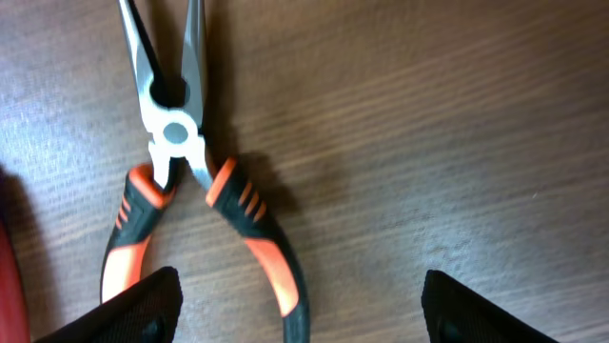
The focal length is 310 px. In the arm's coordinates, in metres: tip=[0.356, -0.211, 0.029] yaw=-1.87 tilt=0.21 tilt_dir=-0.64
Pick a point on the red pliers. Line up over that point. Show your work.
Red pliers: at (172, 123)
Where the gripper would land: (295, 227)
Offset right in the picture ≈ -0.045 m
Offset up in the picture ≈ 0.047 m
Picture right, in the arm's axes = (cos(yaw), sin(yaw)) = (cos(-1.87), sin(-1.87)) = (-0.295, -0.956)
Picture up, in the arm's axes = (-sin(yaw), cos(yaw)) = (0.956, -0.295)
Move = offset right × picture right + offset up × picture up = -0.045 × (-0.295, -0.956) + 0.047 × (0.956, -0.295) = (0.058, 0.029) m
New position = tip + move = (0.356, -0.211) + (0.058, 0.029) = (0.414, -0.182) m
Distance to move = √(0.058² + 0.029²) = 0.065 m
Lined up already (within 0.02 m)? 0.065 ≥ 0.02, so no
